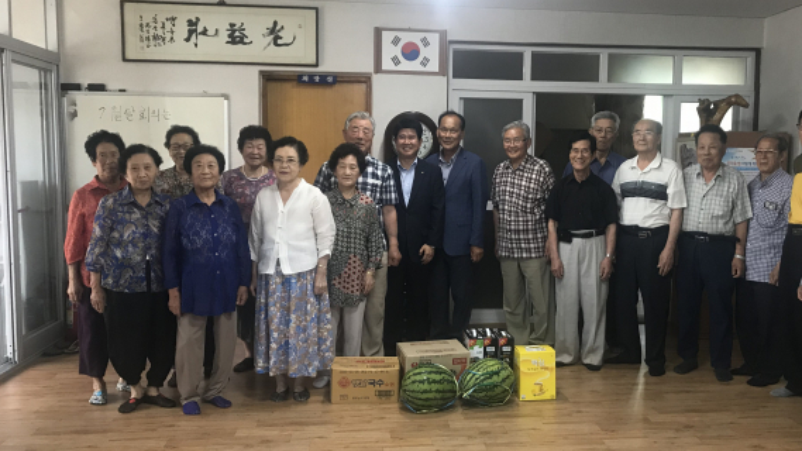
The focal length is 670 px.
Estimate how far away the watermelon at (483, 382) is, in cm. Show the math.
Edge pixels: (458, 381), (515, 381)
True size ~ 29.9 cm
Size in pixels = 515 - 458 = 57 px
Distance = focal length * true size / size in pixels = 670 * 29.9 / 57 = 351.5 cm
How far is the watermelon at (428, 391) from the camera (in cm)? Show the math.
Edge pixels: (400, 388), (458, 388)
True size ~ 29.9 cm
Size in pixels = 458 - 400 = 58 px
Distance = focal length * true size / size in pixels = 670 * 29.9 / 58 = 345.4 cm
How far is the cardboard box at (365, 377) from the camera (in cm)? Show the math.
Edge pixels: (330, 379), (399, 379)
True size ~ 37.5 cm
Size in pixels = 399 - 330 = 69 px
Distance = focal length * true size / size in pixels = 670 * 37.5 / 69 = 364.1 cm
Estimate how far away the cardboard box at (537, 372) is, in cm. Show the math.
Edge pixels: (534, 345), (534, 400)
True size ~ 30.5 cm
Size in pixels = 400 - 345 = 55 px
Distance = focal length * true size / size in pixels = 670 * 30.5 / 55 = 371.5 cm
